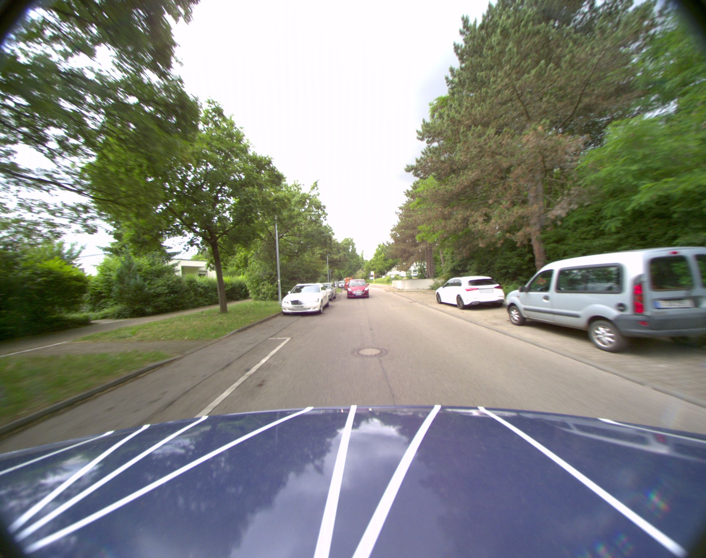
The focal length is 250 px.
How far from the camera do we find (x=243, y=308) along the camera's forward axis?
44.9 ft

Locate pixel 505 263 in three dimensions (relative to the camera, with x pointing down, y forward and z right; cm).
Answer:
(-106, 1456, 890)

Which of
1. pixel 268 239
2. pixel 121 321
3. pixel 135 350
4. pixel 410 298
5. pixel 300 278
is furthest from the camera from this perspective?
pixel 300 278

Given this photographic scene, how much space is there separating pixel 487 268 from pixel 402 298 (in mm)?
6558

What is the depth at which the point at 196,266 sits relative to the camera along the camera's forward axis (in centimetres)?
2549

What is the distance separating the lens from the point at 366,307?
15.2 m

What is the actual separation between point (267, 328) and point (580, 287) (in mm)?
9081

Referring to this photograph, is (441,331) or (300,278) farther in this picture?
(300,278)

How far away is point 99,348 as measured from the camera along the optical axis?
270 inches

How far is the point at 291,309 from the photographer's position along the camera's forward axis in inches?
439

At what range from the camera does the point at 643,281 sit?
3.97m

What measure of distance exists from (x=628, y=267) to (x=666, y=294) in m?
0.72

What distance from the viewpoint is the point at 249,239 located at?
12.3m

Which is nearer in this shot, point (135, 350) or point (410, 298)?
point (135, 350)

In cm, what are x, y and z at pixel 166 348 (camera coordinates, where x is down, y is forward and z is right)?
(179, 663, -504)

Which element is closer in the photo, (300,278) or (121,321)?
(121,321)

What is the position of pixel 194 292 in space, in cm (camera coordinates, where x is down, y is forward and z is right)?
(76, 1752, -1128)

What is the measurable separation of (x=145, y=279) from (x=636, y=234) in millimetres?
21504

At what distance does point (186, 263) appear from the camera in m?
24.6

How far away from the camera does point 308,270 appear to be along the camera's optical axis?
84.9 ft

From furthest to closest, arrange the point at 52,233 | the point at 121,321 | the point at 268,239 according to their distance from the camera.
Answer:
the point at 268,239 → the point at 121,321 → the point at 52,233

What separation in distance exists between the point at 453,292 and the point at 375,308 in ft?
15.0

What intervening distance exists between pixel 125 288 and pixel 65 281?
3.07 meters
